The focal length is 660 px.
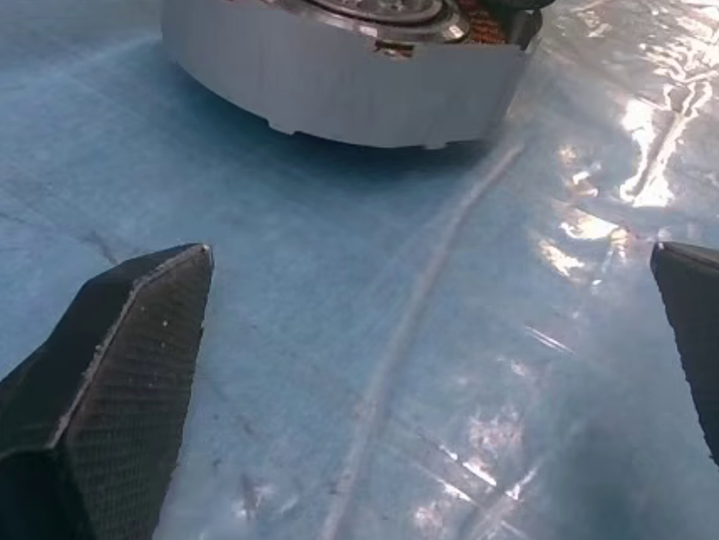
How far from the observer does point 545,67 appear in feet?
0.716

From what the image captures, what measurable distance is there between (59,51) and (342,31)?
0.083 metres

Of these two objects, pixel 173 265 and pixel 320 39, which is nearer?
pixel 173 265

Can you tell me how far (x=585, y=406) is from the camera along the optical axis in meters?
0.120

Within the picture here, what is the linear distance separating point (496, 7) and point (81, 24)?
11.2 cm

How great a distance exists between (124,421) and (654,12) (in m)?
0.289

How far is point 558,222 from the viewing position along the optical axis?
156 millimetres

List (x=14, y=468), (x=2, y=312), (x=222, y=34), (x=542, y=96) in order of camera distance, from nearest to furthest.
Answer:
(x=14, y=468)
(x=2, y=312)
(x=222, y=34)
(x=542, y=96)

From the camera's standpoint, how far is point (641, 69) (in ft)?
0.758

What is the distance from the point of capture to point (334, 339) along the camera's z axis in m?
0.120

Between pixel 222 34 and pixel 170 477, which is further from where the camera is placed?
pixel 222 34

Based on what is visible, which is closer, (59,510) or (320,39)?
(59,510)

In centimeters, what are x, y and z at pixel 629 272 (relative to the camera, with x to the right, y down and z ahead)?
(6.1, 0.0, 14.8)

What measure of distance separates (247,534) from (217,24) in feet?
0.316

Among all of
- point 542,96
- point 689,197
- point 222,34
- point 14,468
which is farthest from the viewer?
point 542,96

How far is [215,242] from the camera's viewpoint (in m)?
0.129

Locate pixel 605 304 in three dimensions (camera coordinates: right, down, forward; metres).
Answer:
(0.052, 0.007, 0.139)

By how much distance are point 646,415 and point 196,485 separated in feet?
0.260

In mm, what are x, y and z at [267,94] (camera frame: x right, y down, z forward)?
(-19, -37, 135)

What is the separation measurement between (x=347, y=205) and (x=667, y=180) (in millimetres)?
96

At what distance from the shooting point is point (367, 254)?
0.135 meters

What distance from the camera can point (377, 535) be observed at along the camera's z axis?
0.321ft

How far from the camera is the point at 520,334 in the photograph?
12.9cm
